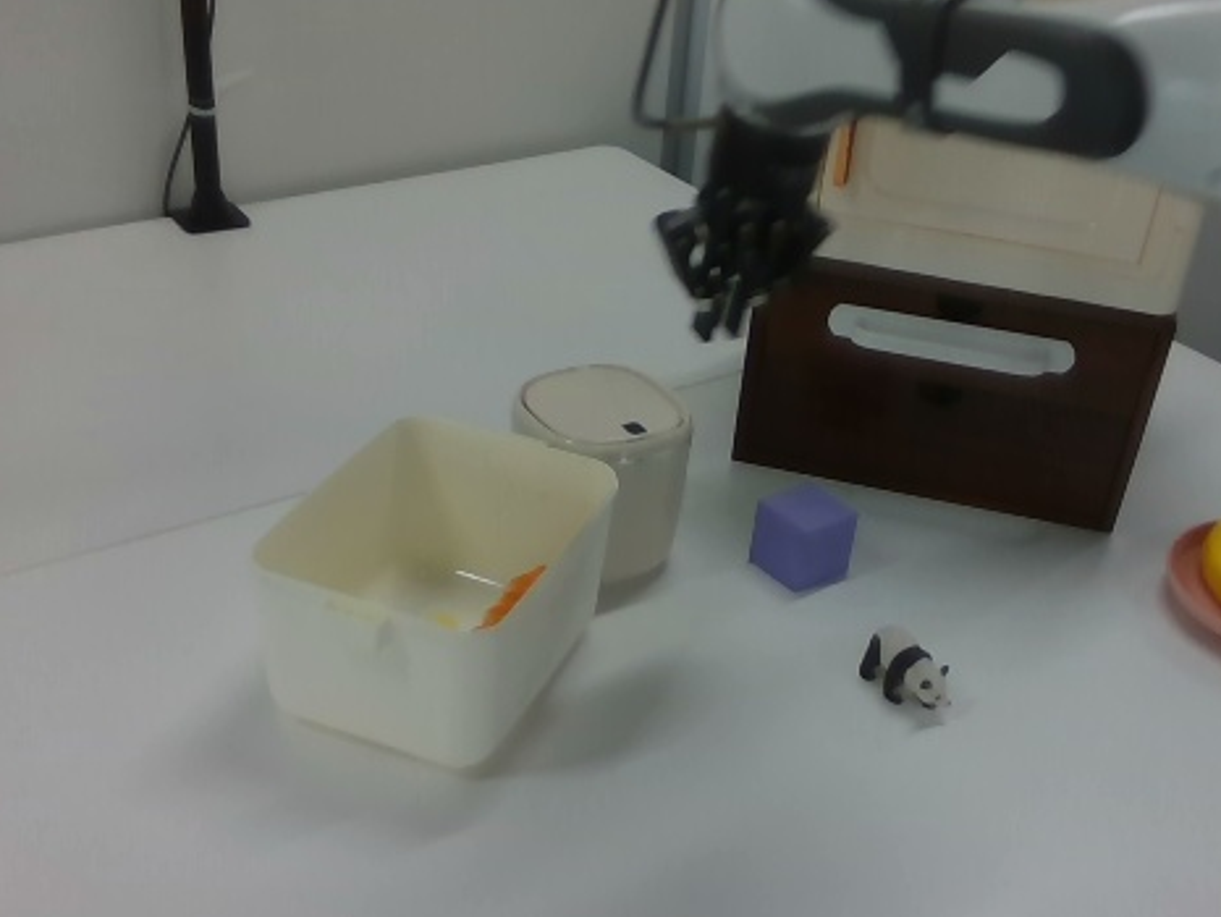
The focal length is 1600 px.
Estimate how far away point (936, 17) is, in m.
0.759
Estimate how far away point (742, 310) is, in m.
1.117
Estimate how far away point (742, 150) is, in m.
1.005
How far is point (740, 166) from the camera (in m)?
1.011
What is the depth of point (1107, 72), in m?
0.710
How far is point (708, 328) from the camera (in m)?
1.115
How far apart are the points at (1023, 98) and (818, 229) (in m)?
0.358
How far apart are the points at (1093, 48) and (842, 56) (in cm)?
13.6
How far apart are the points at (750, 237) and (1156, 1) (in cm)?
38.0
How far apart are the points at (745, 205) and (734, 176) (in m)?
0.034
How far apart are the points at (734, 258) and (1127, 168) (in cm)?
36.8
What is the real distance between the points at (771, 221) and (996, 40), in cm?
33.2
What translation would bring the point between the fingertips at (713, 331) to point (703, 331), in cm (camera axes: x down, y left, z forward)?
0.2, 0.8, -1.4
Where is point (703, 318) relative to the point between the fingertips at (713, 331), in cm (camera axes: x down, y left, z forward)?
-0.6, 0.8, -2.3
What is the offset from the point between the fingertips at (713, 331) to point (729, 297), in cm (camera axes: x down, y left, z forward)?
-2.2, -1.1, -1.2
